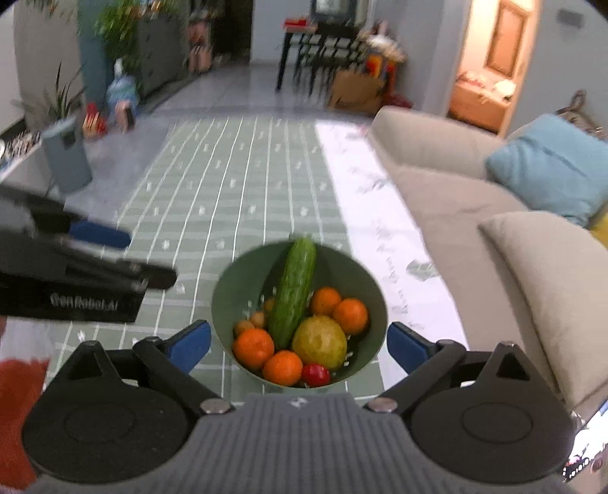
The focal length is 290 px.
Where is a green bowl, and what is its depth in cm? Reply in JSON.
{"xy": [365, 283], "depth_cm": 34.6}
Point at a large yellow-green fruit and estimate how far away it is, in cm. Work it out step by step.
Position in the image: (320, 342)
Edge pixels: (294, 334), (346, 347)
Span in the image = √((346 - 294)² + (347 - 334)²) = 54 px
True span ≈ 6.0 cm
Depth = focal length · true span / span in the image = 290 · 6.0 / 54 = 32.2 cm
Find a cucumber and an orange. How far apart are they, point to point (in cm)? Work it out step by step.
Cucumber: pixel (293, 291), depth ≈ 33.6 cm
Orange: pixel (283, 367), depth ≈ 27.5 cm
Difference in the image plane ≈ 7.2 cm
Depth difference = 33.6 - 27.5 = 6.1 cm
Distance = √(difference in the image plane² + depth difference²) = √(7.2² + 6.1²) = 9.4 cm
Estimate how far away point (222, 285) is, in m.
0.318
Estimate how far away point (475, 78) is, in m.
2.821
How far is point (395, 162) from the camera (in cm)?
79.7
